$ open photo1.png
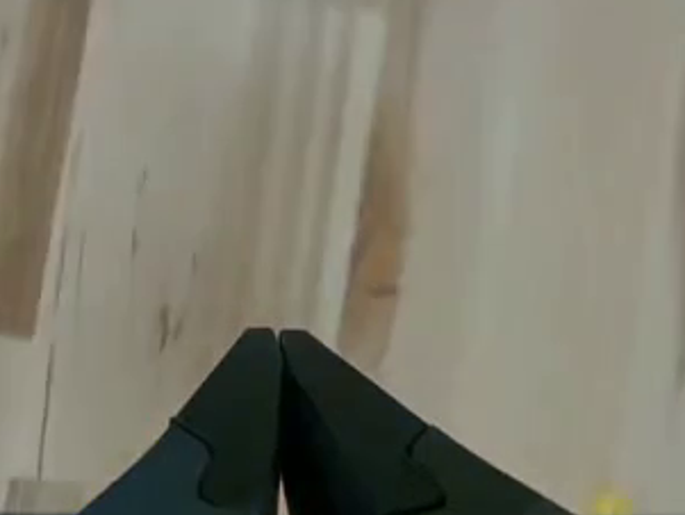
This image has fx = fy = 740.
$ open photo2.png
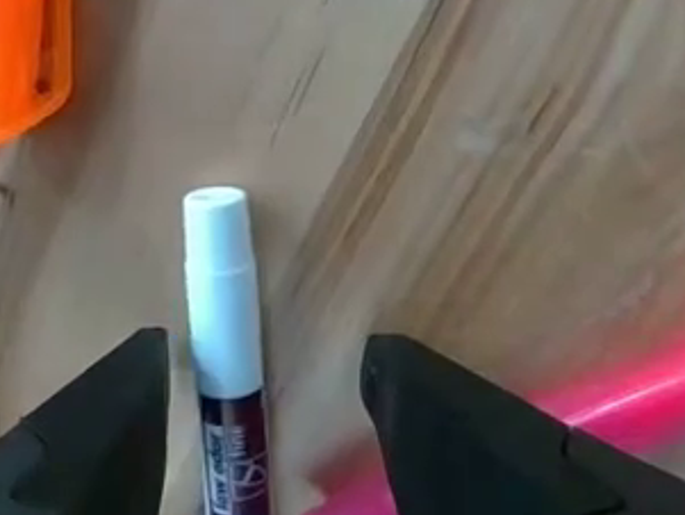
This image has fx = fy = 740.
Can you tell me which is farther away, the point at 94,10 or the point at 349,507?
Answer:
The point at 349,507
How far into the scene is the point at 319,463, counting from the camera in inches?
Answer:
About 4.5 in
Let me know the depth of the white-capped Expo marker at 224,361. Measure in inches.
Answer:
About 3.9 in
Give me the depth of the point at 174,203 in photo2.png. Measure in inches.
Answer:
About 3.9 in
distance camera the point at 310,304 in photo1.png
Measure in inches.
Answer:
About 8.6 in
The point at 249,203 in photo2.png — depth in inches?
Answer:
About 3.9 in
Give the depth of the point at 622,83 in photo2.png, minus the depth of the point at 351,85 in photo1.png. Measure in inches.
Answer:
-5.0 in
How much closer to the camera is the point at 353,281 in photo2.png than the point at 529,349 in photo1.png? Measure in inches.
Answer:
5.0 in
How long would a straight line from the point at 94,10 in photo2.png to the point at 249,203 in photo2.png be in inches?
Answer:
About 1.3 in
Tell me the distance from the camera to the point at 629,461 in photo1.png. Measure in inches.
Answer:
About 9.3 in
